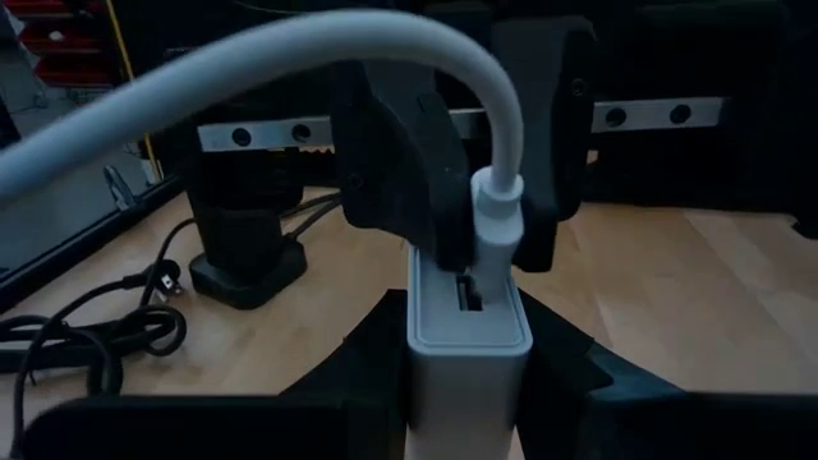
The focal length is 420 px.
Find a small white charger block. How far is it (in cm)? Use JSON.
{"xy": [469, 340], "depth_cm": 7.5}
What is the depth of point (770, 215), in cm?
47.6
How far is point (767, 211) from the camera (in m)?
0.480
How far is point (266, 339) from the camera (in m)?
0.302
